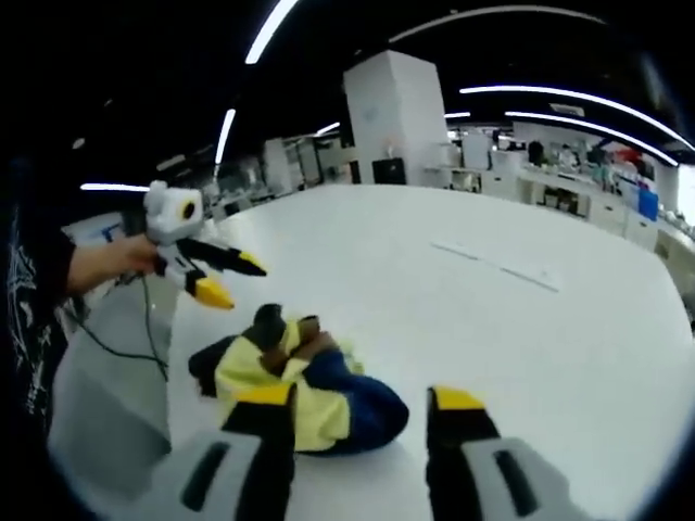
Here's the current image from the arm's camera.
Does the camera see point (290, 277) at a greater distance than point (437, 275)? yes
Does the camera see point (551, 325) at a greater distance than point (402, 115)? no
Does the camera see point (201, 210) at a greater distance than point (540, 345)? yes
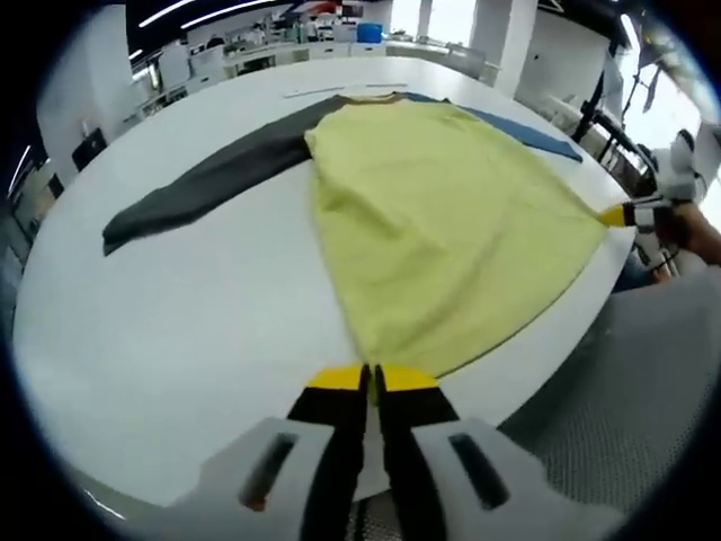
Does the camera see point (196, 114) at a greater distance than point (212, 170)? yes
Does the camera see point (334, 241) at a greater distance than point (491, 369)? yes
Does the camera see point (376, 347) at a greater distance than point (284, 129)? no
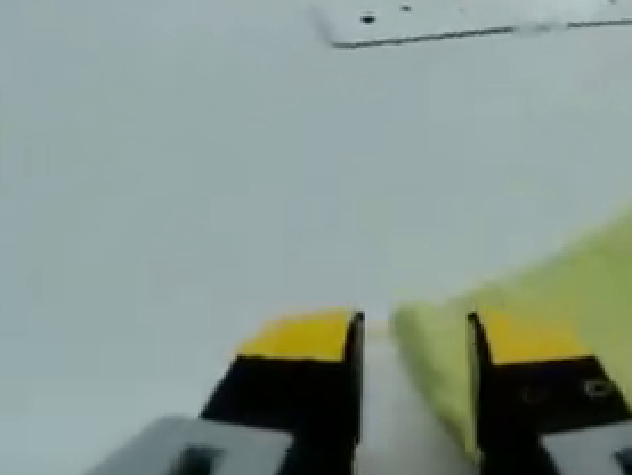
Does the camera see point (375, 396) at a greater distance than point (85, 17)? no
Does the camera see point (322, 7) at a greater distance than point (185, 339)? yes
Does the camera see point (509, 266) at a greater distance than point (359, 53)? no
